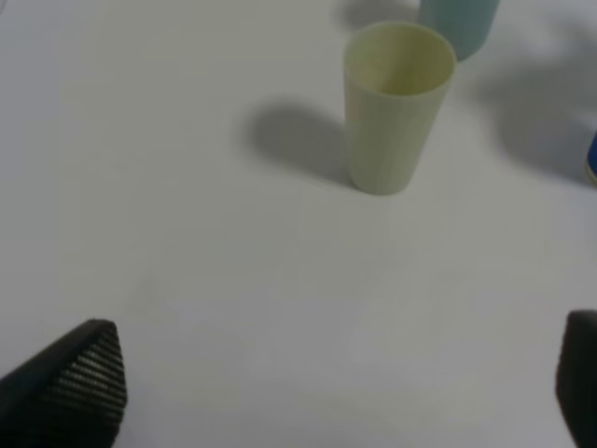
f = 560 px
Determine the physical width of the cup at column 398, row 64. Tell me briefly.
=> Somewhere near 0.052 m.
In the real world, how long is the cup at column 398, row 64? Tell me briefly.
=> around 0.104 m
